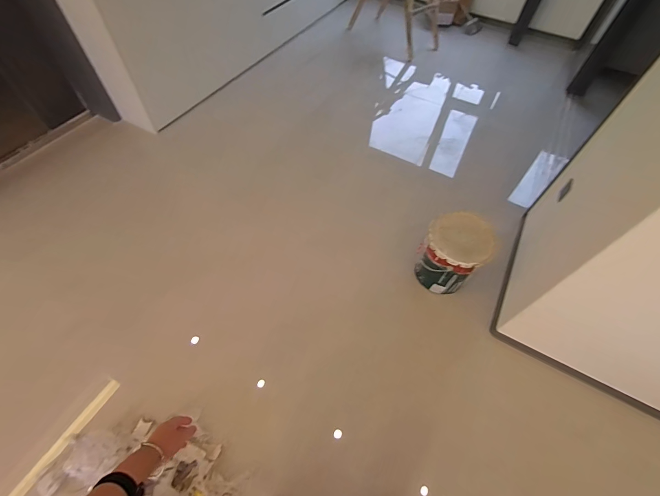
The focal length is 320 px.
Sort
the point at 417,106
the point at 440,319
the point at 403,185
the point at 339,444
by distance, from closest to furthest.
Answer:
the point at 339,444 < the point at 440,319 < the point at 403,185 < the point at 417,106

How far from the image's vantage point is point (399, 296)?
163.9 cm

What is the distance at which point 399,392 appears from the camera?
1.349 metres

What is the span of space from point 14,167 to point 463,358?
2885mm

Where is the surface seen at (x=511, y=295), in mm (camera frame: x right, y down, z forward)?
(892, 233, 1585)

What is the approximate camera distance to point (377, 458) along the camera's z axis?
1.257m

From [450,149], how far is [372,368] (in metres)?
1.983

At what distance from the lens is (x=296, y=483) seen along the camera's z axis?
1.230 m

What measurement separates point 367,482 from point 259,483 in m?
0.408

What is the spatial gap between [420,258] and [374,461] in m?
0.915

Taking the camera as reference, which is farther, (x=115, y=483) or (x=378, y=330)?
(x=378, y=330)

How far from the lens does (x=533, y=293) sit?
1454mm

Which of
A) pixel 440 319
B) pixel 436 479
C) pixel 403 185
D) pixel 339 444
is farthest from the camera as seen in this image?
pixel 403 185

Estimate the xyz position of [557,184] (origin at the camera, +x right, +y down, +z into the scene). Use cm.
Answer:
(114.6, -31.8, 163.1)

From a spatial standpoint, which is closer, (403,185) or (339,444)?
(339,444)

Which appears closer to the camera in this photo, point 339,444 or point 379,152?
point 339,444

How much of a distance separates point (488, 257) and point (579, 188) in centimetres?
50.8

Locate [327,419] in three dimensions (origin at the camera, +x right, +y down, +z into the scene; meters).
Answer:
(-0.009, 0.728, 1.370)

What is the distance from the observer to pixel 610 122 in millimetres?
1391

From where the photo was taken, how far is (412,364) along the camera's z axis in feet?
4.532

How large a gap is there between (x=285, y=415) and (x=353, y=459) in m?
0.325

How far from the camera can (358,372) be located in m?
1.433

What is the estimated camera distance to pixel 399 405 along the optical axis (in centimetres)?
132.6
